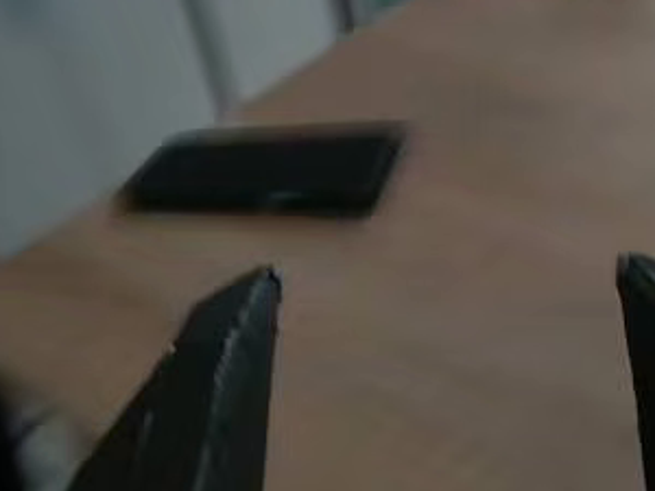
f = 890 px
The spot at x=426, y=260 is how far from the camera in cm? Return JSON. Answer: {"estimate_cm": 37.4}
Which one is more in the foreground, the spot at x=230, y=457 or the spot at x=86, y=225? Return JSON. Answer: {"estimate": "spot at x=230, y=457"}
Camera-to-spot at x=420, y=134 range in cm? Return JSON. Answer: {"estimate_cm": 46.2}
Give the depth of the spot at x=201, y=459 relative to the camera. (Unit: cm) Return JSON. Answer: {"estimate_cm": 7.5}
